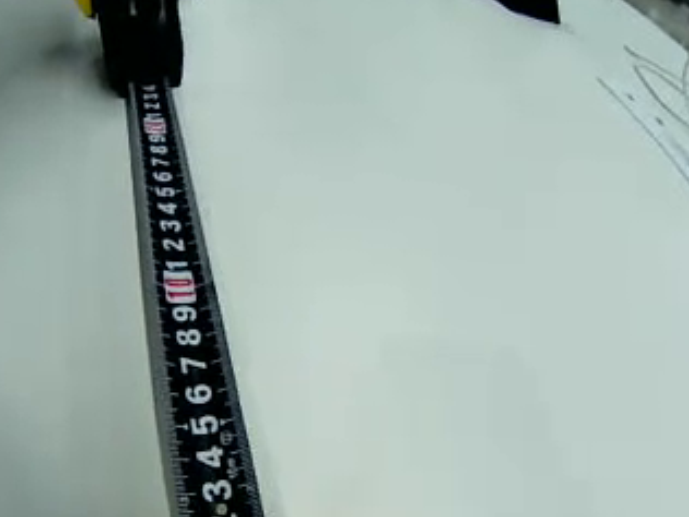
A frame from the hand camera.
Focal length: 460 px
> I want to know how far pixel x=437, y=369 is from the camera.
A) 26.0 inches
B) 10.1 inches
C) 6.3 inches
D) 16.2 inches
C)
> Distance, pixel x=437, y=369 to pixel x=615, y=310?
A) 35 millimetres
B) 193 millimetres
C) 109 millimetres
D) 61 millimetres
C)
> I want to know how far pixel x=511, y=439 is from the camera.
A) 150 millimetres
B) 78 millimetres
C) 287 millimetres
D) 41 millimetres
A)
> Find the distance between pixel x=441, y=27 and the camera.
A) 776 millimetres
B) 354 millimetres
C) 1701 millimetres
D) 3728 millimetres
B)
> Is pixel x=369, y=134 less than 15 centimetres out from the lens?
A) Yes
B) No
B)
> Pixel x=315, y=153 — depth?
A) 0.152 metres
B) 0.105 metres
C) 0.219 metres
C)
